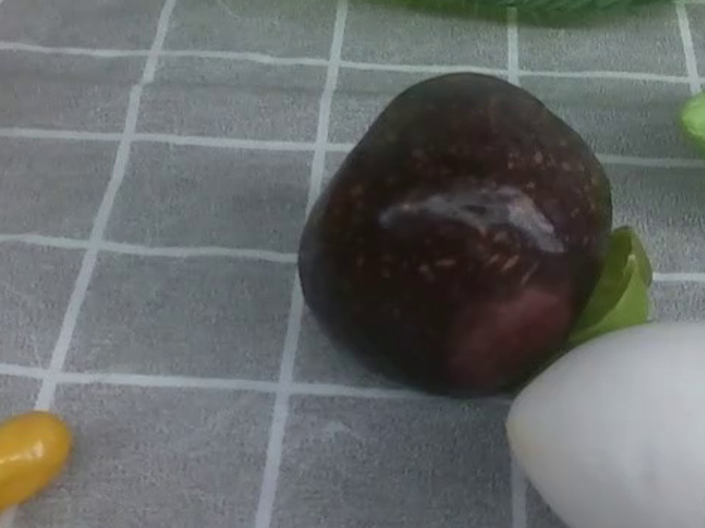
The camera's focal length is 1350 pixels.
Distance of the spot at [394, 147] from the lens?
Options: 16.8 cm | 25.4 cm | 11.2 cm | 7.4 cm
25.4 cm
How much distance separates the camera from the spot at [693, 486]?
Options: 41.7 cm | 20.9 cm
20.9 cm
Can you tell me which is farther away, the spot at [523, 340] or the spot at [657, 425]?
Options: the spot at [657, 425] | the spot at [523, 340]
the spot at [523, 340]
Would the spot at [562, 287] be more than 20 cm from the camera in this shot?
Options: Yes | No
Yes
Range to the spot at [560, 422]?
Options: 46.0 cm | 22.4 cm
22.4 cm
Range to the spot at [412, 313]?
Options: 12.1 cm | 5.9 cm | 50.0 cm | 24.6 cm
24.6 cm
